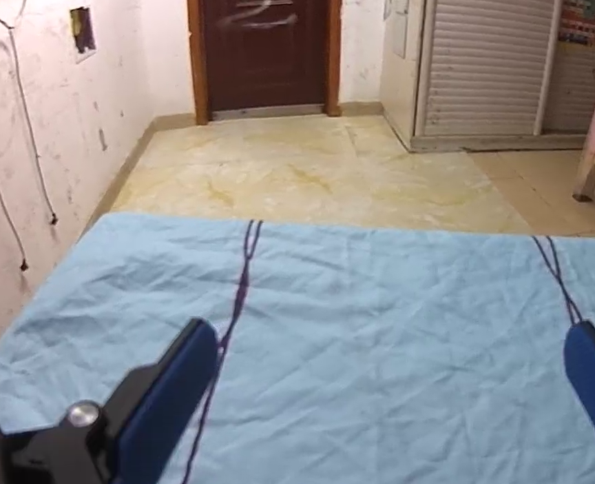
Tell me which of the spot at pixel (319, 114) and the spot at pixel (456, 76) sits nearer to the lens.
the spot at pixel (456, 76)
Let me know whether the spot at pixel (414, 5) is farther from the camera than 2.7 m. (yes/no)
no
Work out whether the spot at pixel (115, 46) or the spot at pixel (202, 78) is the more distant one.
the spot at pixel (202, 78)
distance from camera to the spot at pixel (487, 152), in meters?
around 2.11 m
